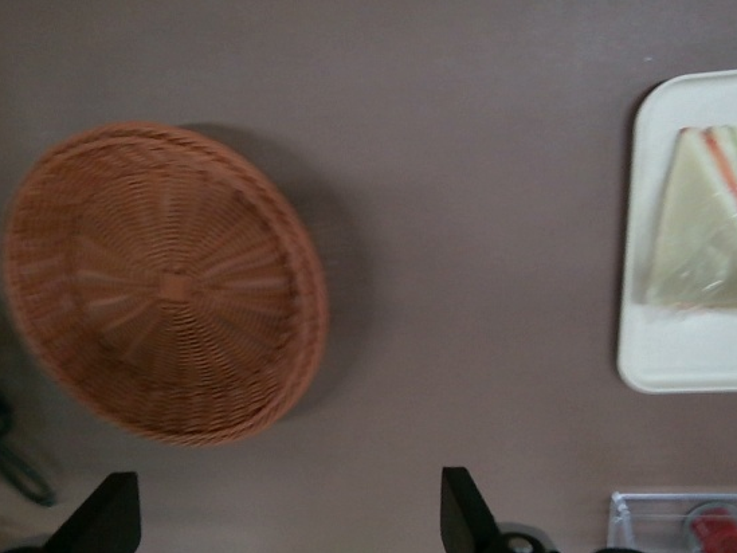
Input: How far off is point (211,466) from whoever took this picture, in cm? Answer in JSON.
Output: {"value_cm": 56.2}
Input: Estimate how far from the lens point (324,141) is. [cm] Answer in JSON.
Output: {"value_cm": 44.4}
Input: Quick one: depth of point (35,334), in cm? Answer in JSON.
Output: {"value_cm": 47.4}
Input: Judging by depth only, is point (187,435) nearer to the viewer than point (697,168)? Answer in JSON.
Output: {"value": false}
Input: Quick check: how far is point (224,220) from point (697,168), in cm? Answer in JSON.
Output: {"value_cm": 39.2}
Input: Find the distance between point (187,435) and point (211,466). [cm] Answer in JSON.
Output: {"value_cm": 9.3}
